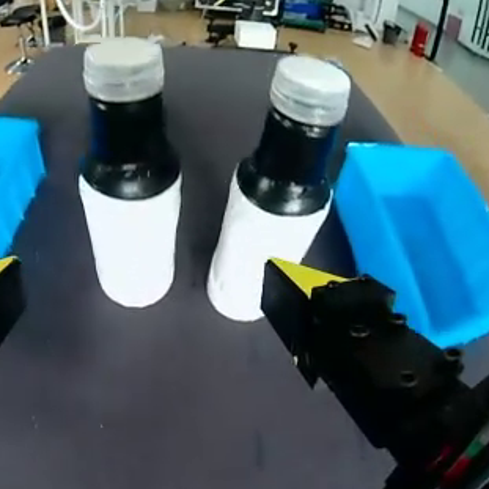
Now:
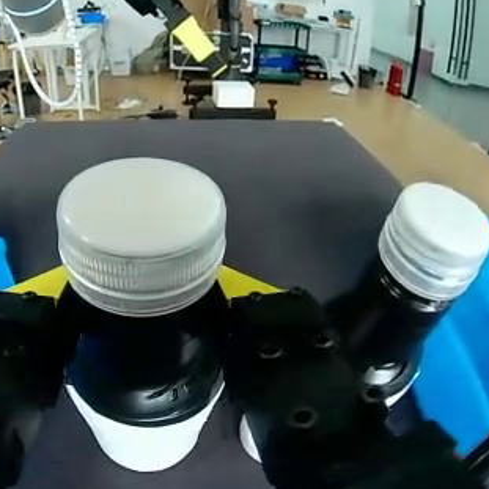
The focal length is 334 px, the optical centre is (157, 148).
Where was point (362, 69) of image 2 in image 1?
[387, 25]
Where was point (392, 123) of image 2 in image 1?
[411, 83]
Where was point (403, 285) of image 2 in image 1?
[284, 113]
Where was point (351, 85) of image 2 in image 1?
[374, 39]
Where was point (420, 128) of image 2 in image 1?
[439, 92]
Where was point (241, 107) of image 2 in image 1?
[261, 48]
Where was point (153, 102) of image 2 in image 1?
[176, 39]
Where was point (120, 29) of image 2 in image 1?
out of view
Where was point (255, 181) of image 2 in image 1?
[251, 100]
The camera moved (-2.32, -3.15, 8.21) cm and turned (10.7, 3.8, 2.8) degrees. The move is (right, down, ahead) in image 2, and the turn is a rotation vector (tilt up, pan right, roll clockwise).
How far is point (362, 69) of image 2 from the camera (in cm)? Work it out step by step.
Same point in image 1: (387, 25)
Lens distortion: too large to triangulate
Depth by eye ≈ 371.1 cm
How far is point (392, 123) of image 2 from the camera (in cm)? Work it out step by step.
Same point in image 1: (411, 83)
Lens distortion: too large to triangulate
Depth by eye ≈ 267.3 cm
